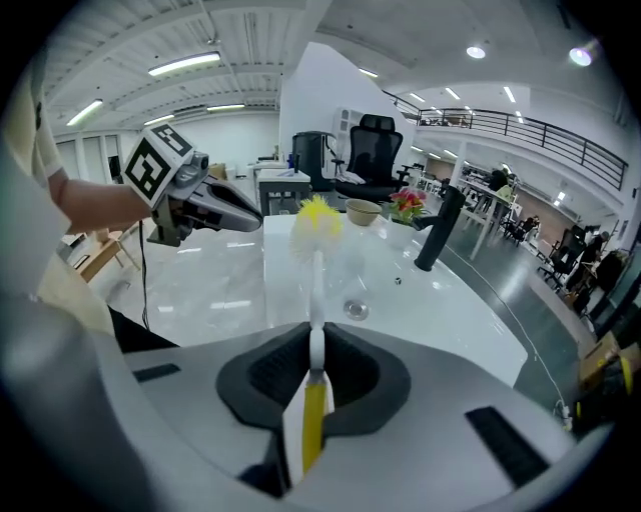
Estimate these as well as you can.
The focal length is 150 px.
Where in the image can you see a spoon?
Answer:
spoon not found
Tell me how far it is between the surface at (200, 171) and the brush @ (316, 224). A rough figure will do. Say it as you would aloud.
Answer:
eighteen centimetres
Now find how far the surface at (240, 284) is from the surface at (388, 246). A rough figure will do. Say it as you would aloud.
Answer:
one hundred twenty-three centimetres
